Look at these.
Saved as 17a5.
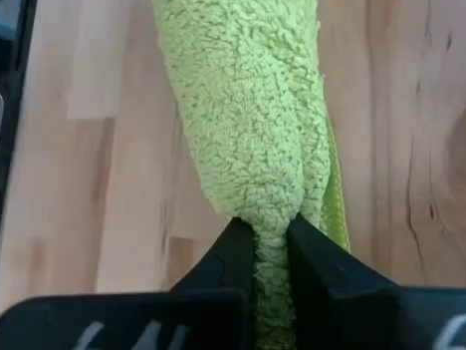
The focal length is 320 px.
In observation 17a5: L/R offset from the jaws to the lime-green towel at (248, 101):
left by 0.6 centimeters
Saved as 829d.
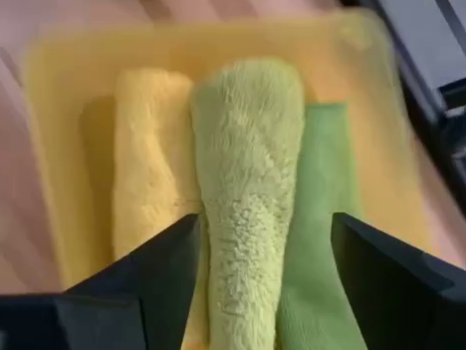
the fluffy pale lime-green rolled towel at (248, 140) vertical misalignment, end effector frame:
up by 1.3 centimeters
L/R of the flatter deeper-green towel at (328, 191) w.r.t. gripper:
right
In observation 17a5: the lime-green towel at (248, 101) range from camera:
9.6 centimeters
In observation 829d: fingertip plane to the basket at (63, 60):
9.6 centimeters
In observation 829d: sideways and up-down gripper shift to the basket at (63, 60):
left by 10.7 centimeters, up by 5.1 centimeters
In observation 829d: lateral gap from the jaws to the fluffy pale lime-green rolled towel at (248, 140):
left by 0.4 centimeters
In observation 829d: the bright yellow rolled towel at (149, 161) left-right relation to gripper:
left
